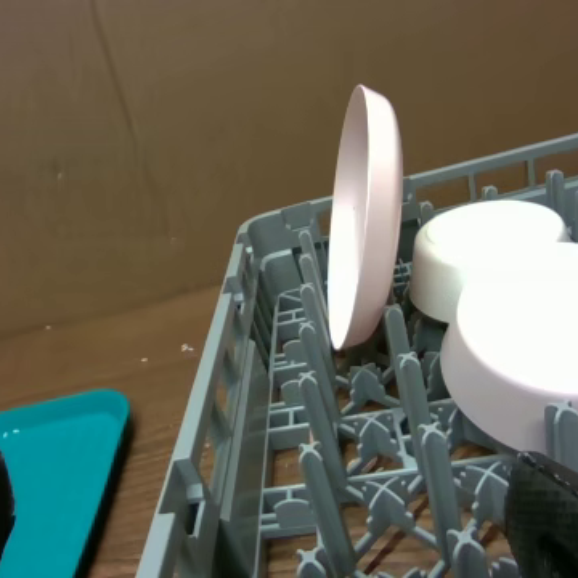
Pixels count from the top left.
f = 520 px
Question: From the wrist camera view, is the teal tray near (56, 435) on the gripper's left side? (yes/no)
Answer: yes

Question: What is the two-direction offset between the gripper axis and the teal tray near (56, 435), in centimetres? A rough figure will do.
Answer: To center the teal tray near (56, 435) on the tool axis, the gripper moves 18 cm to the left and 24 cm down.

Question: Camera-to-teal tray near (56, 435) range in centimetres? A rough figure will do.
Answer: In this image, the depth of the teal tray near (56, 435) is roughly 46 cm.

